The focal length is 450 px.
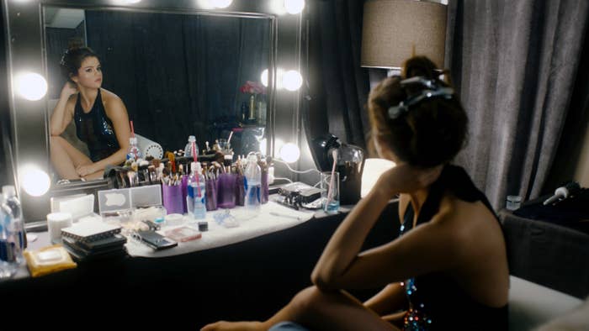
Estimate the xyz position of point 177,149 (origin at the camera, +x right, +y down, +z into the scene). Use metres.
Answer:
(-0.49, -0.07, 1.90)

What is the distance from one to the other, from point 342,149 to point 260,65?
1.80 feet

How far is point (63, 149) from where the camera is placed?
1.64 m

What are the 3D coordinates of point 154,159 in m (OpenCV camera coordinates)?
(-0.56, -0.03, 1.83)

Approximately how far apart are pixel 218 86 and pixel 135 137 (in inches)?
16.7

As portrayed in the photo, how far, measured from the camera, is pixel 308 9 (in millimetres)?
2164

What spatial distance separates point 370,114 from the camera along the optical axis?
3.83 ft

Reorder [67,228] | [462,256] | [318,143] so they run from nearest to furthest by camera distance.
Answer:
1. [462,256]
2. [67,228]
3. [318,143]

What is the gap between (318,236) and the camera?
186 centimetres

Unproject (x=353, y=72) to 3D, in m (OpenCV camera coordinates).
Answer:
(0.30, -0.48, 2.33)

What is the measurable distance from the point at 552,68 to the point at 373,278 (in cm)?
135

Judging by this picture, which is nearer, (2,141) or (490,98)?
(2,141)

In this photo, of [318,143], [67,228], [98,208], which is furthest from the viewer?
[318,143]

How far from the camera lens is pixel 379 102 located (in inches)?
44.0

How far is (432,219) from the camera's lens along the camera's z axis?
41.6 inches

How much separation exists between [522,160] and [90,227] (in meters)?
1.79

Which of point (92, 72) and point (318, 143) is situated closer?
point (92, 72)

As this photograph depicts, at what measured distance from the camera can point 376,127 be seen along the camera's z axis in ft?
3.73

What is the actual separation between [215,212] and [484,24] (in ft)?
4.79

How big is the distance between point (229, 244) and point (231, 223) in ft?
0.37

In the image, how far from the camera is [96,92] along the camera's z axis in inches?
66.6

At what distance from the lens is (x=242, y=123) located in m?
2.10

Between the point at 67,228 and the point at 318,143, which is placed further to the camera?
the point at 318,143
